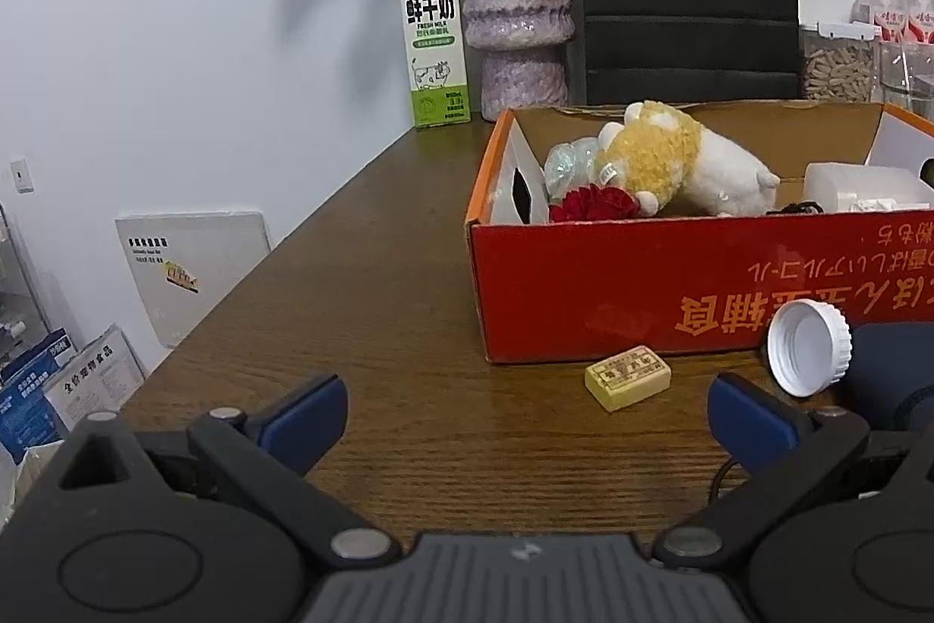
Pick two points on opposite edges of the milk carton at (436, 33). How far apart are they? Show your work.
Real span ~ 7.2 cm
Edge pixels: (404, 37), (462, 31)
Span in pixels = sqrt((462 - 404)**2 + (37 - 31)**2) = 58 px
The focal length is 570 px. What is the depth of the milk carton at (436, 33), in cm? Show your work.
Distance = focal length * real span / span in pixels = 570 * 7.2 / 58 = 70.8 cm
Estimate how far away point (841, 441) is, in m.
0.081
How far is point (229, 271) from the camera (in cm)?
99.8
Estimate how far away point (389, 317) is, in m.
0.313
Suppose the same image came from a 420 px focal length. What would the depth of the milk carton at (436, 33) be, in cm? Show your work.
Distance = focal length * real span / span in pixels = 420 * 7.2 / 58 = 52.1 cm
